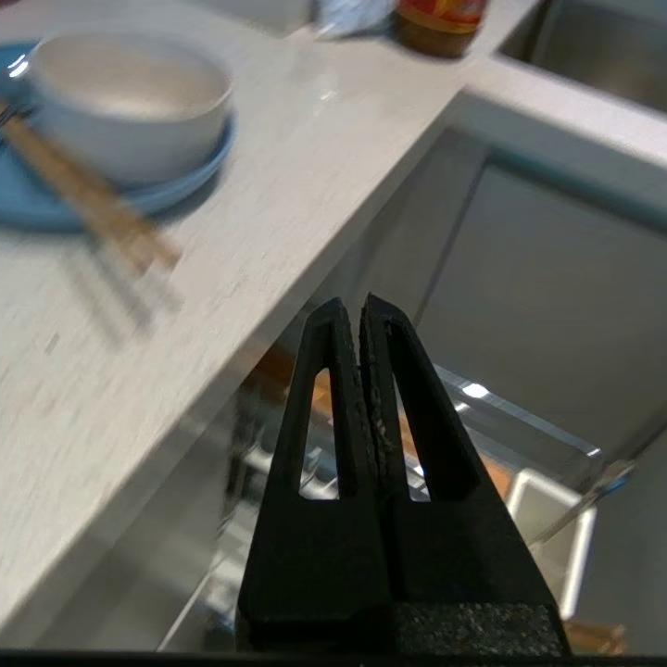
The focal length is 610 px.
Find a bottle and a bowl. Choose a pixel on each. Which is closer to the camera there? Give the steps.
Bottle: at (448, 33), depth ≈ 57.5 cm
Bowl: at (132, 89), depth ≈ 39.7 cm
Comparison: 39.7 < 57.5
Closer: bowl
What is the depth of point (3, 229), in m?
0.326
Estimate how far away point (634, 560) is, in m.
0.565
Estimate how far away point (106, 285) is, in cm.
30.9
